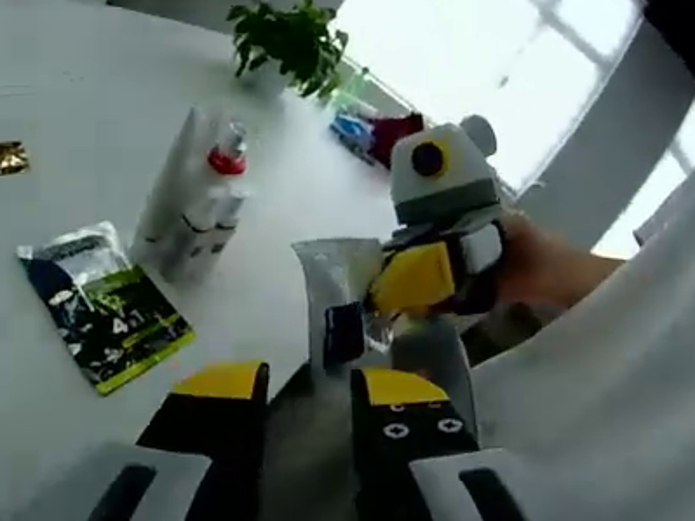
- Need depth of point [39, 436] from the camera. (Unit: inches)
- 6.6 in
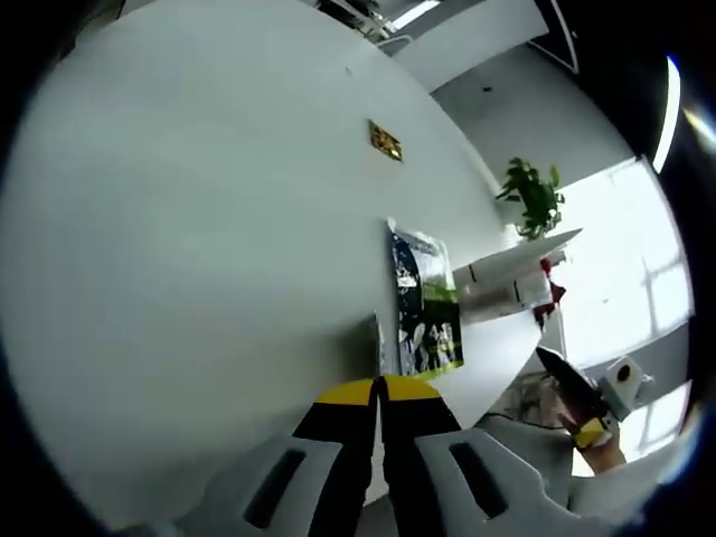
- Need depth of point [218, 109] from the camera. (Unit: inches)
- 5.1 in
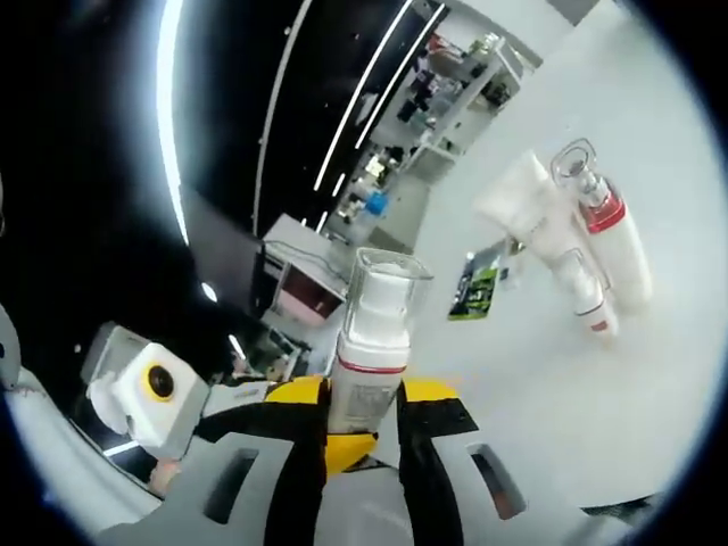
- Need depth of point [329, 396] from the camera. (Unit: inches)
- 4.0 in
